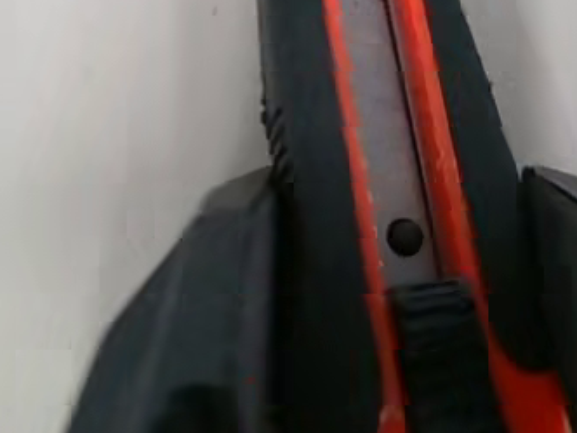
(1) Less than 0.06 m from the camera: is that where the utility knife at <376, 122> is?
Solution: no
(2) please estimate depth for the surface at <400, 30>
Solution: roughly 0.103 m
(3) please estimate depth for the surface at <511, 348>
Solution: roughly 0.083 m
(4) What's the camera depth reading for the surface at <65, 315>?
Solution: roughly 0.098 m
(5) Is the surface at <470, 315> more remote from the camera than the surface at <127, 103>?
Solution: no
